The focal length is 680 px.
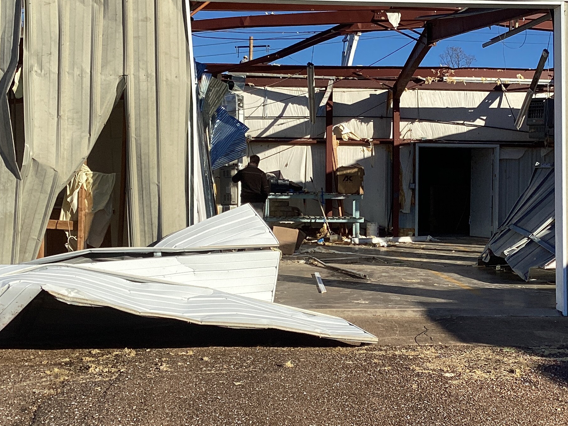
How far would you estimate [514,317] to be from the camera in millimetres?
6746

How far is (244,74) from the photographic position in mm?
15102

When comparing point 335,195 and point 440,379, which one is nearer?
point 440,379

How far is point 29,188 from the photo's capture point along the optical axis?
22.3ft

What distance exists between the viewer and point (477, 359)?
5.03m

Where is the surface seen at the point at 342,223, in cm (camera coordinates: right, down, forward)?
(128, 22, 1474)

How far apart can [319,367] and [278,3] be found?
3.97 meters

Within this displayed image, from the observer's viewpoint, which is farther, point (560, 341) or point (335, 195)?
point (335, 195)

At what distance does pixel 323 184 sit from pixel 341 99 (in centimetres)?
201

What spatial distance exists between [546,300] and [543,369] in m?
3.31

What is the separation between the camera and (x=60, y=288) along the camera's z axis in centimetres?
474

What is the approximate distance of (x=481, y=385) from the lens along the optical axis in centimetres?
435

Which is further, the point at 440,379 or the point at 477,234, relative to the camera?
the point at 477,234

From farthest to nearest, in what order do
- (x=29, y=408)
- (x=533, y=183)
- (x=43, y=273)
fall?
(x=533, y=183) > (x=43, y=273) > (x=29, y=408)

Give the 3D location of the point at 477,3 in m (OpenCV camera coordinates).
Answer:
(2.01, -2.17, 6.98)

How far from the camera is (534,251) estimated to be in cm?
954

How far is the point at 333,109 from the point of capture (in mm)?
15353

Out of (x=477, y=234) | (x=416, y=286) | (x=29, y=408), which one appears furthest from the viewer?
(x=477, y=234)

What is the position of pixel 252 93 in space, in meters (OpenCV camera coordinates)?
(-0.71, -2.71, 15.46)

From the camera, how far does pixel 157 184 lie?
22.5 feet

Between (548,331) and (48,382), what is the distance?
14.1 ft

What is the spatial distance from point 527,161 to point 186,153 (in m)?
11.2

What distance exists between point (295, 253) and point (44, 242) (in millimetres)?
4862
